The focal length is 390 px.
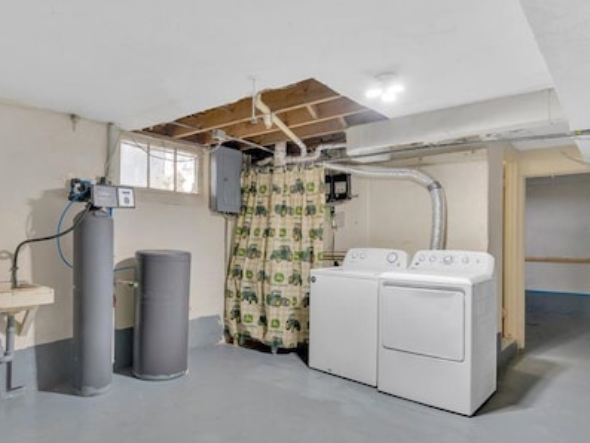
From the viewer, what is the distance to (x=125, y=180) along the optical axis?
3590 mm

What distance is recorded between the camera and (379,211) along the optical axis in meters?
4.10

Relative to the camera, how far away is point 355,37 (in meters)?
1.99

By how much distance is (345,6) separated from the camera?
5.68ft

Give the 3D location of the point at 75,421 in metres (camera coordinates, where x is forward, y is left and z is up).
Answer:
(2.34, 1.43, -1.30)

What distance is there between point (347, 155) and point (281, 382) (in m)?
2.16

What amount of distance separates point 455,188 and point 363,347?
1.70m

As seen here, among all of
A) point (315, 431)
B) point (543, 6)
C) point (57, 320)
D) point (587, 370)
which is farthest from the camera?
point (587, 370)

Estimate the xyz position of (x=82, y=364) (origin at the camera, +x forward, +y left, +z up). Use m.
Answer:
(2.72, 1.59, -1.07)

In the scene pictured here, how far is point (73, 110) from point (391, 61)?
241cm

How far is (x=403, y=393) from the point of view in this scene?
9.61 feet

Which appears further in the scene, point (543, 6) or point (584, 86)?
point (584, 86)

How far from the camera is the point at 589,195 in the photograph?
6797 millimetres

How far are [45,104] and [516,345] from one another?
4.94 metres

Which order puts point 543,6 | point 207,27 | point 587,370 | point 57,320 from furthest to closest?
point 587,370, point 57,320, point 207,27, point 543,6

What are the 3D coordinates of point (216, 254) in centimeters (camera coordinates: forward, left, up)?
(431, 90, -39)

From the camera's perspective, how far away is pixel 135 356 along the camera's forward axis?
10.4ft

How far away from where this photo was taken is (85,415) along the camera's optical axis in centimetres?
243

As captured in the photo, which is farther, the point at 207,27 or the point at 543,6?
the point at 207,27

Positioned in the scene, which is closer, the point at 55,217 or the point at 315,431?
the point at 315,431

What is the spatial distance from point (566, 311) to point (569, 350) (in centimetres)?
269

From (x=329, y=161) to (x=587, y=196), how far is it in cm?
510

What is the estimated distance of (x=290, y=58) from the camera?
2174mm
